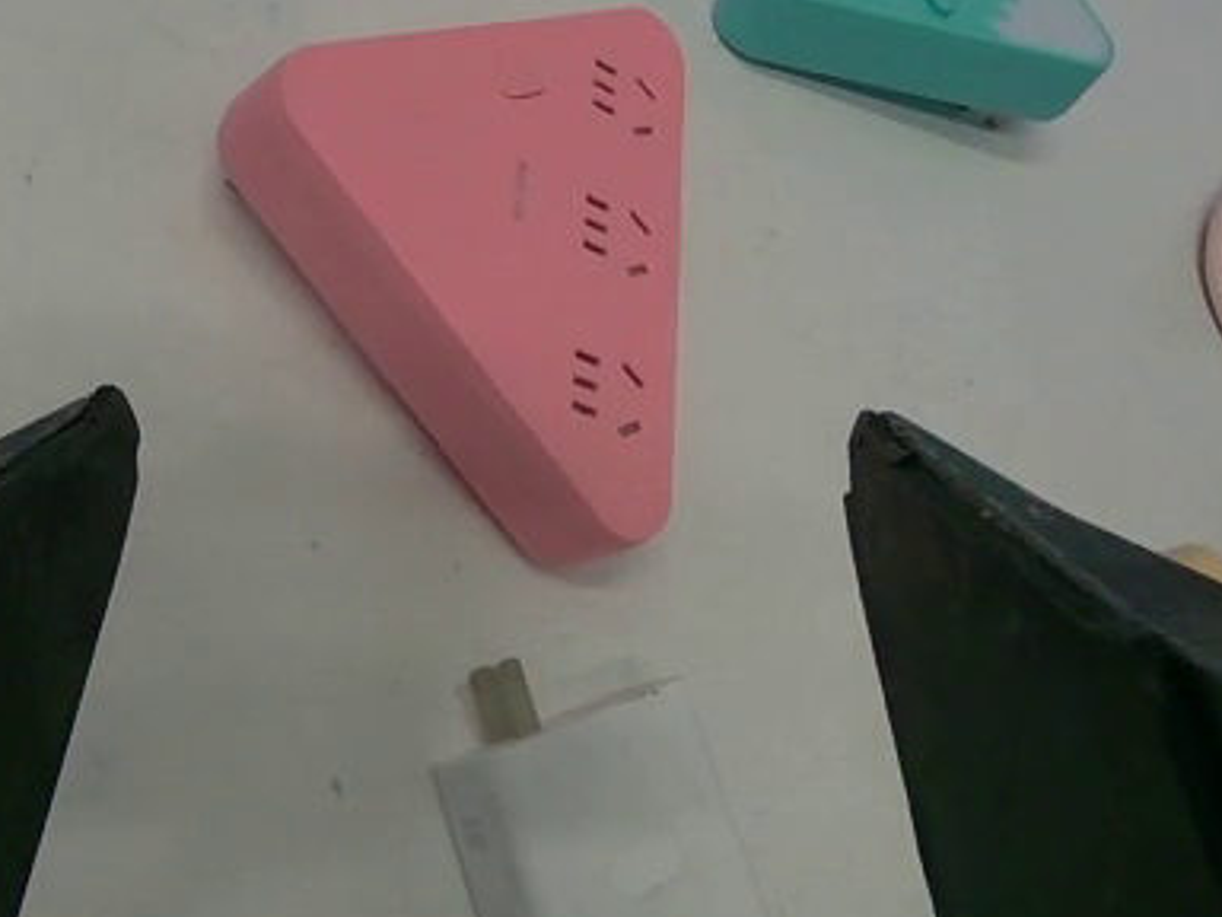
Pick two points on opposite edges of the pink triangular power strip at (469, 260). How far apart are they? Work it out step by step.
Real size ≈ 11.5 cm
Edge pixels: (443, 33), (500, 523)
Size in the image = √((500 - 443)² + (523 - 33)²) = 493 px
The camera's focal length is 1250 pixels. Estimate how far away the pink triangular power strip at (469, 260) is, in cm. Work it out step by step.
Depth = focal length · real size / size in the image = 1250 · 11.5 / 493 = 29.2 cm
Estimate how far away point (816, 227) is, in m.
0.39
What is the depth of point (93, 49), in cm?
29.8
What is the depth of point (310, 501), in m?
0.28
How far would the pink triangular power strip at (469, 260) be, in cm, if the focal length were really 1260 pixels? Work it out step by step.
Depth = focal length · real size / size in the image = 1260 · 11.5 / 493 = 29.4 cm
